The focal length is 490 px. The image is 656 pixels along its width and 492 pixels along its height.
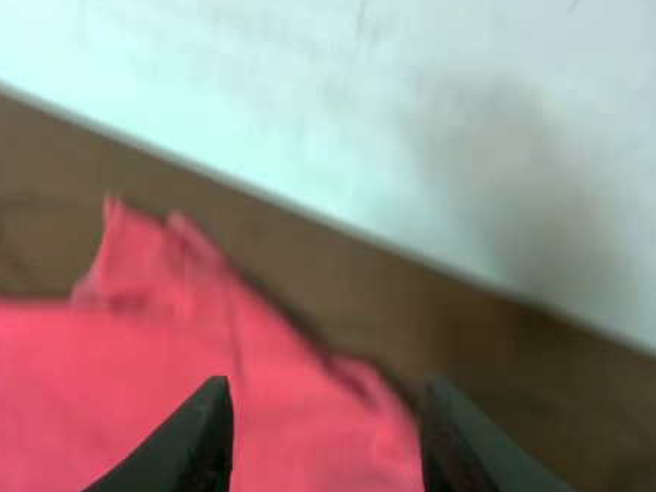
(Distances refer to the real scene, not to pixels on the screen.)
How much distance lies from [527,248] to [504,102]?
0.108 meters

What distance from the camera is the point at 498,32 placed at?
201 millimetres

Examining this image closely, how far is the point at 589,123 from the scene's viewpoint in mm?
217

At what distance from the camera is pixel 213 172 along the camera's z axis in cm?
37.9

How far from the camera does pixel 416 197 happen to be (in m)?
0.305

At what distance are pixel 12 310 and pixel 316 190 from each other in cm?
21.5

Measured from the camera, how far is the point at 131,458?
6.4 cm

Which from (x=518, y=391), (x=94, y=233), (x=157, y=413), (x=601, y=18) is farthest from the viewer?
(x=94, y=233)

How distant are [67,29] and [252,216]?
6.95 inches

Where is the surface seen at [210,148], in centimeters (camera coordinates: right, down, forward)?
(-8.7, -7.3, 35.9)

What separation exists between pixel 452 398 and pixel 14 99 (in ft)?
1.534

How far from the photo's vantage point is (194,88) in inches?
12.23

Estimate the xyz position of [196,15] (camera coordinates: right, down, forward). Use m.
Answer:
(-0.072, -0.127, 0.261)

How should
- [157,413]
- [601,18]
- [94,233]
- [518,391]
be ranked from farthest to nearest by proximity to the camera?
[94,233]
[518,391]
[157,413]
[601,18]

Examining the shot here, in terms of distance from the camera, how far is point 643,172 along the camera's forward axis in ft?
0.737

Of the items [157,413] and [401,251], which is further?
[401,251]

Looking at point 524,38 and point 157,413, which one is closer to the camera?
point 524,38

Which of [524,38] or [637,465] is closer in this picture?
[524,38]

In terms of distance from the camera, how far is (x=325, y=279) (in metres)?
0.339

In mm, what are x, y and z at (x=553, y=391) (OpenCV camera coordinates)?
(142, 91, 306)

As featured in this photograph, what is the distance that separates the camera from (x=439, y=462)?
0.263ft

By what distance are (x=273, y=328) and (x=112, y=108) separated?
214mm

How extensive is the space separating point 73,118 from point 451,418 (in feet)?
1.397
